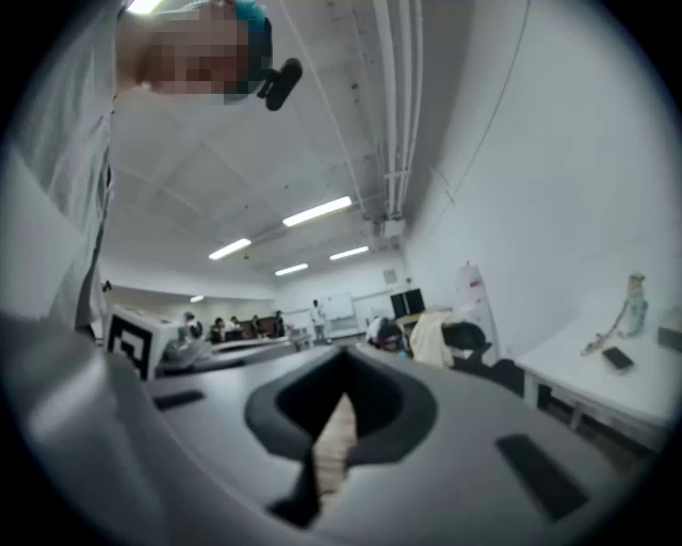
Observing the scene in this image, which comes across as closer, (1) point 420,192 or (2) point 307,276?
(1) point 420,192

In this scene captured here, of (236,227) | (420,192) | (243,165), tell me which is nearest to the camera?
(243,165)

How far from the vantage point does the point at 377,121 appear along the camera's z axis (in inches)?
62.73

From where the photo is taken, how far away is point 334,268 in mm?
6082

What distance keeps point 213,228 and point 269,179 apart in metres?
2.181

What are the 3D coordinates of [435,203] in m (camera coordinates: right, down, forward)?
(1.378, -1.006, 2.195)

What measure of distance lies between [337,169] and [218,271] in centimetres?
453.2

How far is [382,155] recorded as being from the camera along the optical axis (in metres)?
2.166

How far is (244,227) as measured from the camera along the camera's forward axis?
3.753 meters

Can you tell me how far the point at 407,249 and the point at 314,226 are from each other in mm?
2914

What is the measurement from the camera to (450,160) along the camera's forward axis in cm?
143.0

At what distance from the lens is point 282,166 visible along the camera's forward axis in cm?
242.1

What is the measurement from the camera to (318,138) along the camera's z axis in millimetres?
2063

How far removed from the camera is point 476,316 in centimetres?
145.1

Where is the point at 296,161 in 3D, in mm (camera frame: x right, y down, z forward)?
(-835, -1826, 2394)

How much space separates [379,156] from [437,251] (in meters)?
1.883

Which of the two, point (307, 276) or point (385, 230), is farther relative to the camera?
point (307, 276)

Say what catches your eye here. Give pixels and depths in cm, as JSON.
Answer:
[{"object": "garment", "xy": [428, 340], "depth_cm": 63.6}, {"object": "chair", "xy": [474, 344], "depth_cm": 54.0}]
